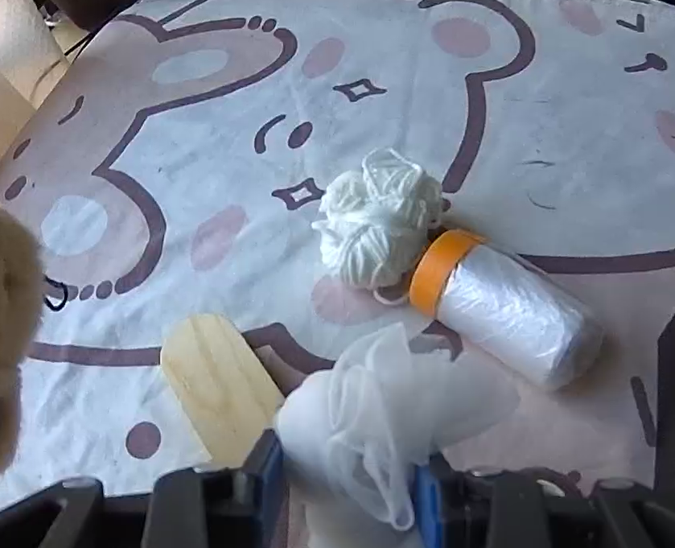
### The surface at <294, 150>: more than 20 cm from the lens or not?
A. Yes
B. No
A

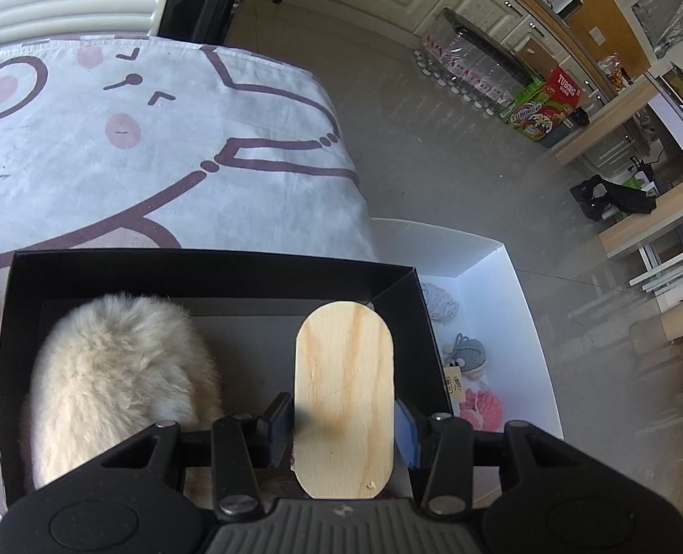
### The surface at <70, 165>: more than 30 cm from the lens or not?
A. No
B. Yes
A

